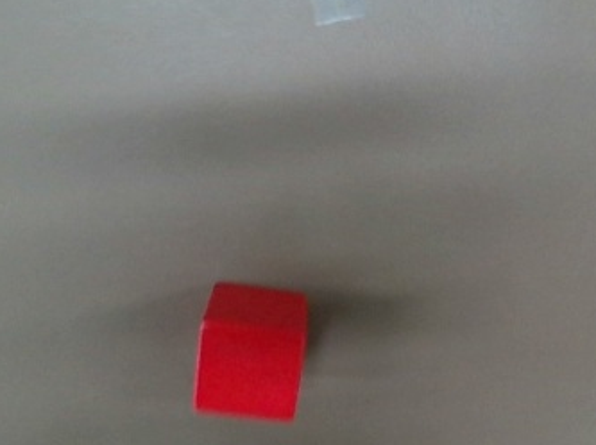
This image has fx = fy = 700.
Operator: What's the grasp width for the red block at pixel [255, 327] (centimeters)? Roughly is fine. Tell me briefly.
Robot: Approximately 5 cm.
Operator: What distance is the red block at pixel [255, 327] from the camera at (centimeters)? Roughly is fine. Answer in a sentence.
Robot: Its depth is about 32 cm.
